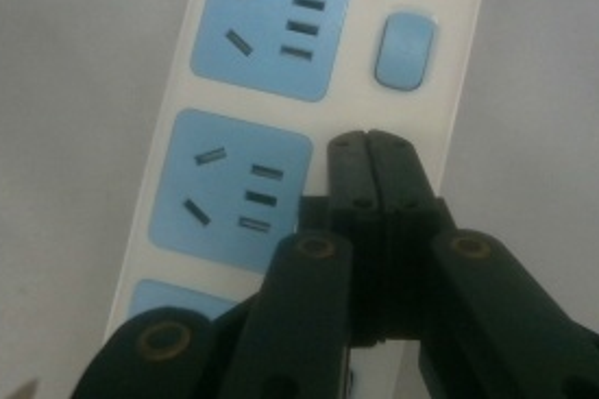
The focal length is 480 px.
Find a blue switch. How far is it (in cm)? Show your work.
Pixel: (406, 35)
Edge pixels: (396, 89), (413, 14)
Size in the image = sqrt((413 - 396)^2 + (89 - 14)^2) = 77 px
Actual size ≈ 1.7 cm
Distance = focal length * actual size / size in the image = 480 * 1.7 / 77 = 10.6 cm
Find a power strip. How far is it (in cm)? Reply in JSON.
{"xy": [325, 42], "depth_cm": 11.1}
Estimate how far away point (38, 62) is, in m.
0.15
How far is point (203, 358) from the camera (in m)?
0.05
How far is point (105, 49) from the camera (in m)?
0.15
